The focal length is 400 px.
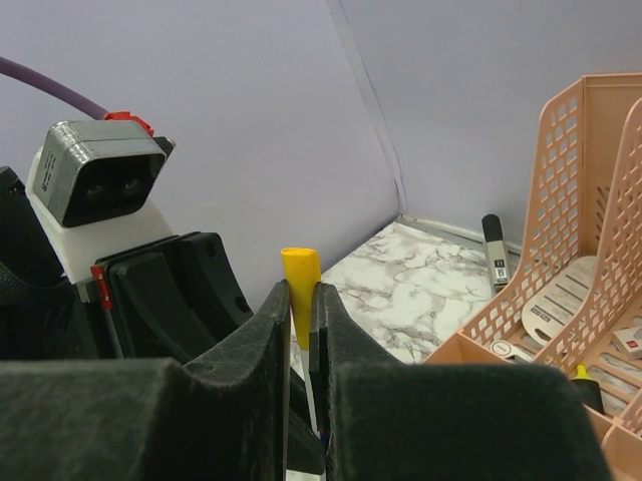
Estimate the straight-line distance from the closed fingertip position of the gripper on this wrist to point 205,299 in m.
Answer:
0.073

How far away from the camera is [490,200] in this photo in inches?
25.80

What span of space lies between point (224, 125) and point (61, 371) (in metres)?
0.644

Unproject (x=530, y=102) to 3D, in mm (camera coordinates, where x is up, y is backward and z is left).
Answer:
(180, -504, -267)

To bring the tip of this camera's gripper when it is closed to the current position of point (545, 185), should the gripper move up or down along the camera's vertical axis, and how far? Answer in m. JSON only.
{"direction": "up", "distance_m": 0.083}

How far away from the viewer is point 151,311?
0.547ft

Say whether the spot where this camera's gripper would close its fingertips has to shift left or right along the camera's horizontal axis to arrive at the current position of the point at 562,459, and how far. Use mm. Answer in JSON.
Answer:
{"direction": "right", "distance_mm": 25}

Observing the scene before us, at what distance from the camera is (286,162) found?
706 millimetres

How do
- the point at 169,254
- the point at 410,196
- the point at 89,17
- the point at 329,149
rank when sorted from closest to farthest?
the point at 169,254 → the point at 89,17 → the point at 329,149 → the point at 410,196

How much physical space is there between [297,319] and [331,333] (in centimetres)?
5.3

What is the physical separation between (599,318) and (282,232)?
0.502m

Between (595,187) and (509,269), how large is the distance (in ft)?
0.510

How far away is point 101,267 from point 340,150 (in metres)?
0.632

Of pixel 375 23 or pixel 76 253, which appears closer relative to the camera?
pixel 76 253

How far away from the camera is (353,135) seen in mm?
765

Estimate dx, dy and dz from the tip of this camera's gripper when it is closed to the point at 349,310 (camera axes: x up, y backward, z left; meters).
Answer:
(-0.096, -0.517, -0.052)

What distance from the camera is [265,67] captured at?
64.1 centimetres

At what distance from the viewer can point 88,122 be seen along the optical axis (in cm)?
16.2

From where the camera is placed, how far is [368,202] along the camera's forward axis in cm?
83.2

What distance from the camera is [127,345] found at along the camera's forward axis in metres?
0.173

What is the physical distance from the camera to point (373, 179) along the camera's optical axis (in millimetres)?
821

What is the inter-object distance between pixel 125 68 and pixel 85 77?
0.172 feet

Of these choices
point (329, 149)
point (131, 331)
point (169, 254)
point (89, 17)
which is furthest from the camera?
point (329, 149)

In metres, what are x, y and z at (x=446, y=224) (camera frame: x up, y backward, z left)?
(0.034, -0.766, -0.241)

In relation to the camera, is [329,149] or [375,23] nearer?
[375,23]

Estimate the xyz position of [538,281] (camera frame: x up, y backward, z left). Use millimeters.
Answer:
(-50, -509, -279)

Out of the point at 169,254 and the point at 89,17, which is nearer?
the point at 169,254
